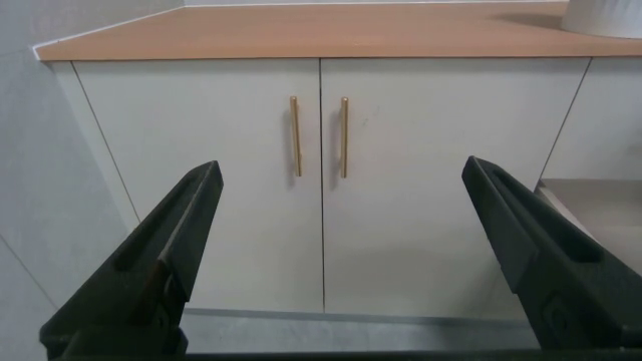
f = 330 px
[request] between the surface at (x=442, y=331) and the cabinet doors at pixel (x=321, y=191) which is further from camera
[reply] surface at (x=442, y=331)
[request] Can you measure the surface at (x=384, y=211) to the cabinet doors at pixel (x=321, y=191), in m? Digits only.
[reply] 0.138
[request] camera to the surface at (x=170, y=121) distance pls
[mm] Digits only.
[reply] 581
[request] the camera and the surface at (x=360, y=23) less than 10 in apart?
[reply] nope
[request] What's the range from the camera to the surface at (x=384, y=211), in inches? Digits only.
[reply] 26.6
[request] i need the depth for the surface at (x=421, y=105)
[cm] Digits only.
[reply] 54.2
